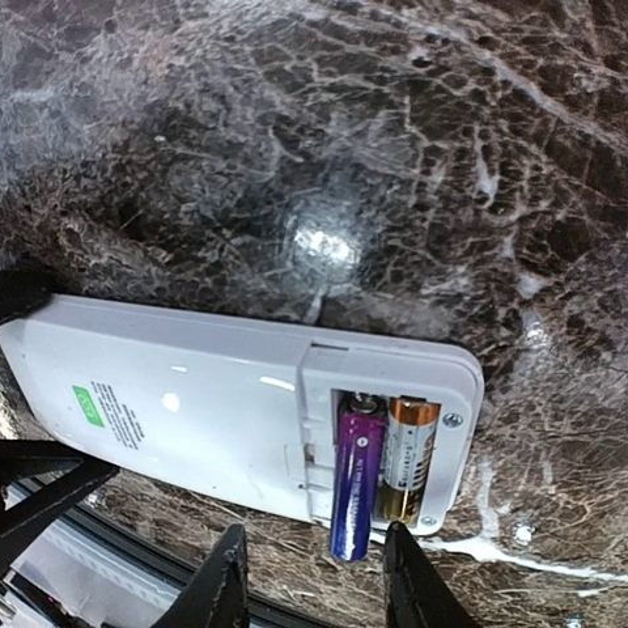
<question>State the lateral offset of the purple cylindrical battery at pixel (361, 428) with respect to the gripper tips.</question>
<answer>Right by 0.9 cm.</answer>
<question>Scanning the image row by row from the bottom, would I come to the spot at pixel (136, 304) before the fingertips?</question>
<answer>No.</answer>
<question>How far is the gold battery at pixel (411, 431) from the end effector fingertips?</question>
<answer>3.6 cm.</answer>
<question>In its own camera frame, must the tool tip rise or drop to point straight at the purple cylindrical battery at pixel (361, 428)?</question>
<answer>Up.</answer>
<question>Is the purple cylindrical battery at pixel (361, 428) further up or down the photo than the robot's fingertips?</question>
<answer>Up.</answer>
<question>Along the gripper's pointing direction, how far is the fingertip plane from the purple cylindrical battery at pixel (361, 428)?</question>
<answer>0.8 cm.</answer>
